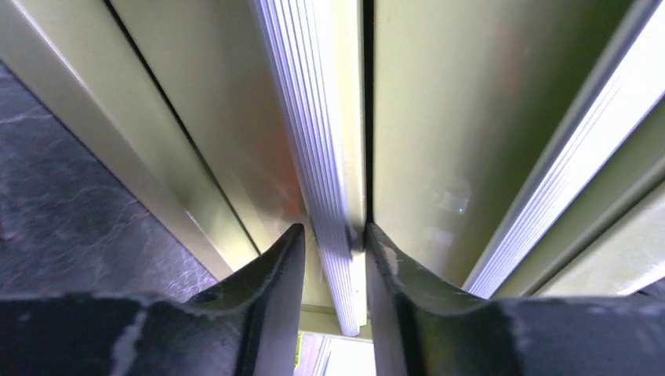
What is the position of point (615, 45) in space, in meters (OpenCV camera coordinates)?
(0.058, -0.030, 0.070)

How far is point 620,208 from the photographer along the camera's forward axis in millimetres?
94

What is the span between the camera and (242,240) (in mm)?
178

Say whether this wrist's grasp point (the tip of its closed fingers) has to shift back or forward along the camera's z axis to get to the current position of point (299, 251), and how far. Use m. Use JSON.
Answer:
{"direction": "back", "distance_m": 0.027}

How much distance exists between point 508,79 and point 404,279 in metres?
0.06

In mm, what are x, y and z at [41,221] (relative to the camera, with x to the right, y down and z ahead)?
(-77, 8, 87)

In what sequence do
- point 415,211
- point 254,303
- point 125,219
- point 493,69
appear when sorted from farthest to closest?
point 415,211 > point 125,219 > point 493,69 > point 254,303

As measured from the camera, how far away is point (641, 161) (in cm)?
8.4

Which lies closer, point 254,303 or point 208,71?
point 254,303

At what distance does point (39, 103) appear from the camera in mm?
85

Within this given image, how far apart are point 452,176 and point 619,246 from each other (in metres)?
0.05

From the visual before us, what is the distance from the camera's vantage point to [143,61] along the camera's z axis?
11.0cm

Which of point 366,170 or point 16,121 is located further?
point 366,170

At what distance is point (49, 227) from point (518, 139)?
0.14 metres

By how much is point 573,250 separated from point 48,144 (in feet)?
0.52

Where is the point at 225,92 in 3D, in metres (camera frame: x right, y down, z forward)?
(-0.036, -0.032, 0.110)

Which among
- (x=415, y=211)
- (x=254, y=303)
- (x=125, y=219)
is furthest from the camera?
(x=415, y=211)

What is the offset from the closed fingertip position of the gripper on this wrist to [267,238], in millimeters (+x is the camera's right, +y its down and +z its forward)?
(-35, 7, 29)

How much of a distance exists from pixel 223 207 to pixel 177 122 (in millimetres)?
48

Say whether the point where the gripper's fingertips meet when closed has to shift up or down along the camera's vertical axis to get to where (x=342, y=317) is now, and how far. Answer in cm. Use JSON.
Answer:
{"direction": "down", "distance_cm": 5.9}

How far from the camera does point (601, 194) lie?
9.6 centimetres

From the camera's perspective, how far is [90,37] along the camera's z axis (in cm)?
9.2

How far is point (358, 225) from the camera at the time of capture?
0.14 meters

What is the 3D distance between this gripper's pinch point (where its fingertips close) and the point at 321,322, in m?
0.11

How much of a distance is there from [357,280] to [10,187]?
0.13 m

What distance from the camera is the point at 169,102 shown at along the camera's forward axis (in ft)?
0.40
